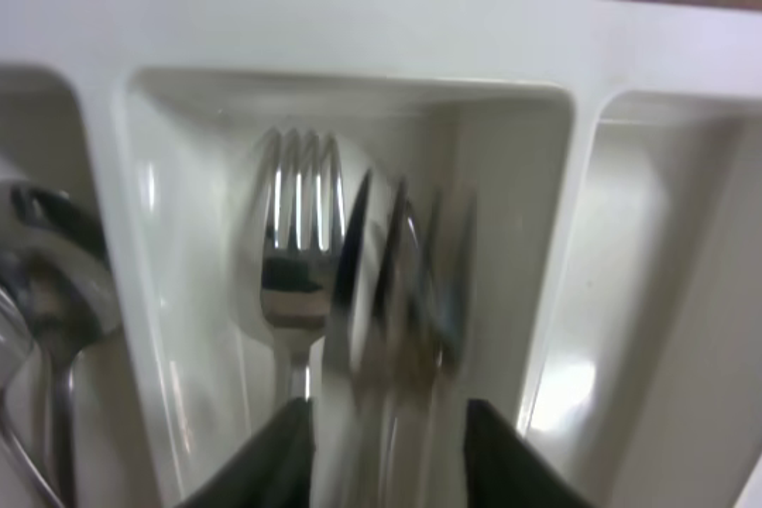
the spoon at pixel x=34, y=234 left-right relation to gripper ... Left
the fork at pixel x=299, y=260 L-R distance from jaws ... 1.0 in to the left
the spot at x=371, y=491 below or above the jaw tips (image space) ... Below
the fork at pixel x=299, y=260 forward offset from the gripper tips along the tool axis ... 2.3 in
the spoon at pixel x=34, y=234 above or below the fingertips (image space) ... Above
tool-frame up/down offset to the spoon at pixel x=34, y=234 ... 1.1 in up
